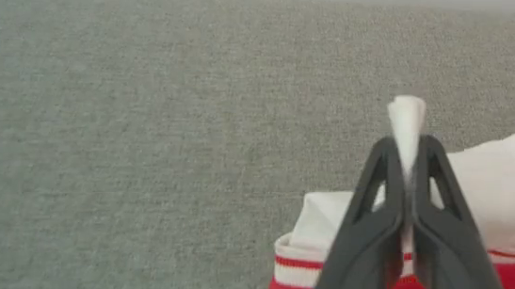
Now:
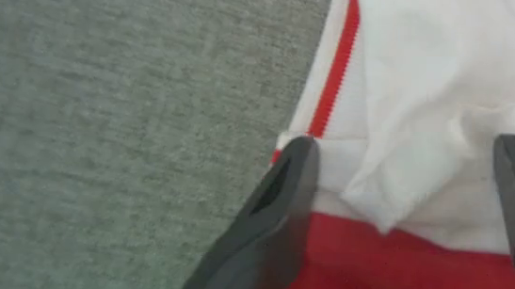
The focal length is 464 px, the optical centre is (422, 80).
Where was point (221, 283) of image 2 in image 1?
on the gripper
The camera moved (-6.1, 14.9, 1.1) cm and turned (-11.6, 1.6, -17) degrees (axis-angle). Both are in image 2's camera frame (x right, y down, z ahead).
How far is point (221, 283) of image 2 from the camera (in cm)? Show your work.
Same point in image 1: it moves with the camera, so can't triangulate
Estimated depth ≈ 6.4 cm
